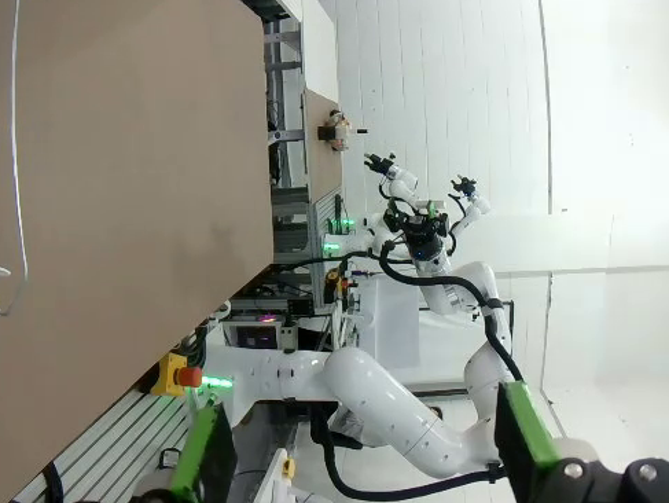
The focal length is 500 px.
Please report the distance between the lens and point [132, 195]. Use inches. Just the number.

22.6

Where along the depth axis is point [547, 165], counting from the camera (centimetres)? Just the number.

423.6

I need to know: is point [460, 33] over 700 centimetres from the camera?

no

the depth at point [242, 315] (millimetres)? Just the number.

3010

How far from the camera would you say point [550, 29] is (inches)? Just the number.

155.0

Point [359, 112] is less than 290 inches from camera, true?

yes

